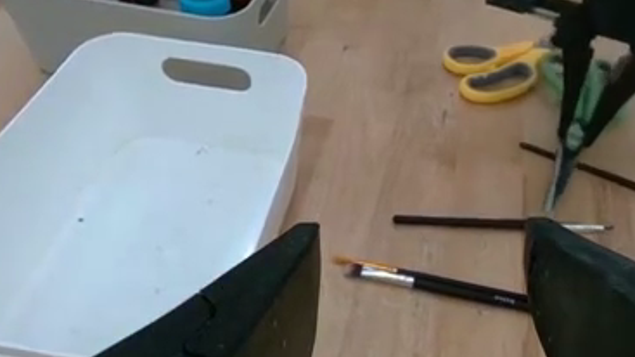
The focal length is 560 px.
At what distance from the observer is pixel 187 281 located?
1.053 ft

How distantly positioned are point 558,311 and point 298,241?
0.04 meters

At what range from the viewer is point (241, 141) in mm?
381

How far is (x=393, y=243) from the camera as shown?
34.2 centimetres

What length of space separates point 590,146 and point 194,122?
0.894 feet

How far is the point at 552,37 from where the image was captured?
1.176 ft

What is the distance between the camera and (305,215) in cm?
35.7

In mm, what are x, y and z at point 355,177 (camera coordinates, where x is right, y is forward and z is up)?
(26, 379, 1)

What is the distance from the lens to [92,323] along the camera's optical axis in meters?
0.30

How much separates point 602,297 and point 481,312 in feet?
0.81

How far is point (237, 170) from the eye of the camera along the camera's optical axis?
376mm

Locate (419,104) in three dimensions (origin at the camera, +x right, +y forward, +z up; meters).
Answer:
(0.080, 0.430, 0.057)

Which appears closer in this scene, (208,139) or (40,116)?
(40,116)

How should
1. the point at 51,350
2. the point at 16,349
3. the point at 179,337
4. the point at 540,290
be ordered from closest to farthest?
the point at 179,337
the point at 540,290
the point at 16,349
the point at 51,350

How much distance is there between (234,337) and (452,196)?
0.32 m

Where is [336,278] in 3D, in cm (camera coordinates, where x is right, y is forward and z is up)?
(1.2, 32.7, -5.7)

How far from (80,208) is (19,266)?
0.163 ft

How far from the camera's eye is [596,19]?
33.2 centimetres

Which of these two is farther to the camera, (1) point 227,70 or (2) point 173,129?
(2) point 173,129

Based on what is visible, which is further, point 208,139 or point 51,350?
point 208,139

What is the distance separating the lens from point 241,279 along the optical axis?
8.1 centimetres

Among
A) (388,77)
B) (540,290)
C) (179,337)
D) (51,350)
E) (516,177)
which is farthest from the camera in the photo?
(388,77)

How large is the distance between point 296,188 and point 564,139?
0.19m
